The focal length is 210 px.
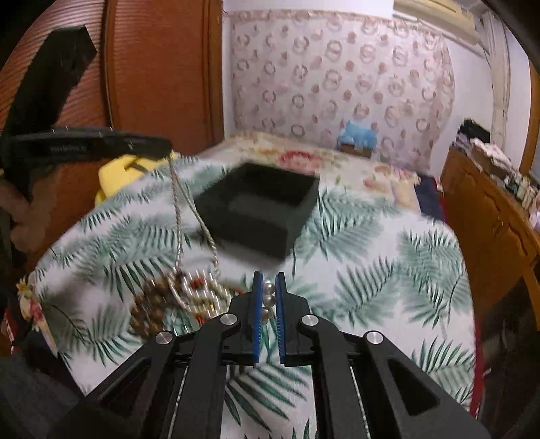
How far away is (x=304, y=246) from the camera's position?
0.263 meters

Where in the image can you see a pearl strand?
[268, 299]

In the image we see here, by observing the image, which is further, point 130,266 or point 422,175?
point 422,175

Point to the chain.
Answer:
[177, 209]

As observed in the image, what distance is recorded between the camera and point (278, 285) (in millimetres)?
110

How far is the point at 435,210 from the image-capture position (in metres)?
0.825

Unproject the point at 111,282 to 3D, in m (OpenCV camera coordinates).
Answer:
(-0.206, 0.071, 0.207)

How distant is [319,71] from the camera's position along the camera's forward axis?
5.043 feet

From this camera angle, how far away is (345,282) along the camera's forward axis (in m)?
0.220

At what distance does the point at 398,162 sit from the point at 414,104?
637mm

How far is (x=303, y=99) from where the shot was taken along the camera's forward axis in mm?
1775

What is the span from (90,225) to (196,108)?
1138 mm

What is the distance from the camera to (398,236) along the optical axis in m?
0.274

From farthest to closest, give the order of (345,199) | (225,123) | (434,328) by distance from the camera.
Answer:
1. (225,123)
2. (345,199)
3. (434,328)

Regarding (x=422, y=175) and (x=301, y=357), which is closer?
(x=301, y=357)

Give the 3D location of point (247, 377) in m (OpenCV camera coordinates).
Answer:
(-0.019, 0.128, 0.144)

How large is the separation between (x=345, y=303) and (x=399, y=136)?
81.11 inches

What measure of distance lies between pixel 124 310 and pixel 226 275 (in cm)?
13.3

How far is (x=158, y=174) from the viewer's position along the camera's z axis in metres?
0.437
